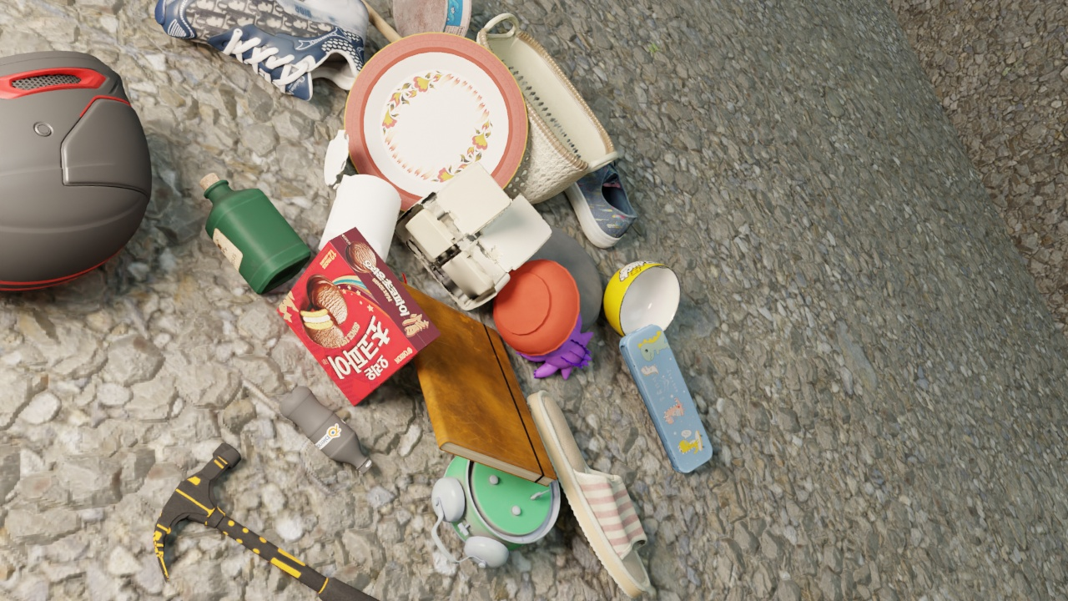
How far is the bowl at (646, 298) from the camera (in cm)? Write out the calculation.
Edge pixels: (603, 298), (679, 298)
Physical span ~ 11.0 cm
Apparent span = 679 - 603 = 76 px
Focal length ~ 770 px
Depth = focal length * physical span / apparent span = 770 * 11.0 / 76 = 111.4 cm
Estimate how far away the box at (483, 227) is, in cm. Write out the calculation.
Edge pixels: (431, 275), (520, 194)
Physical span ~ 14.3 cm
Apparent span = sqrt((520 - 431)**2 + (275 - 194)**2) = 120 px
Depth = focal length * physical span / apparent span = 770 * 14.3 / 120 = 91.8 cm
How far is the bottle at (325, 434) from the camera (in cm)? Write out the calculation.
Edge pixels: (287, 394), (367, 469)
Physical span ~ 11.1 cm
Apparent span = sqrt((367 - 287)**2 + (469 - 394)**2) = 110 px
Depth = focal length * physical span / apparent span = 770 * 11.1 / 110 = 77.7 cm
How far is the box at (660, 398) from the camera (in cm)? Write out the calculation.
Edge pixels: (636, 330), (698, 467)
Physical span ~ 20.5 cm
Apparent span = sqrt((698 - 636)**2 + (467 - 330)**2) = 150 px
Depth = focal length * physical span / apparent span = 770 * 20.5 / 150 = 105.2 cm
